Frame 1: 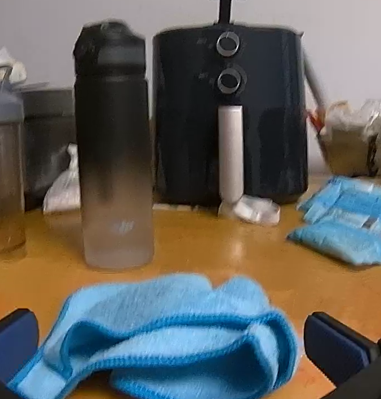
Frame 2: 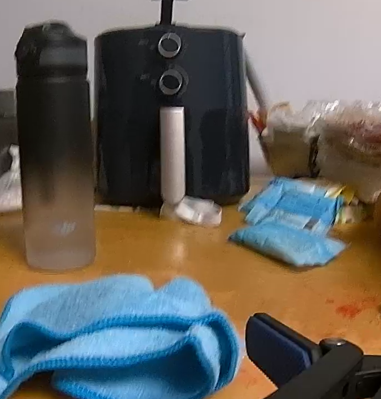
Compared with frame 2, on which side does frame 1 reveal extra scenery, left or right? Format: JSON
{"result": "left"}
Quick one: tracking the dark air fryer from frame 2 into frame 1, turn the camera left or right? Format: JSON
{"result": "right"}
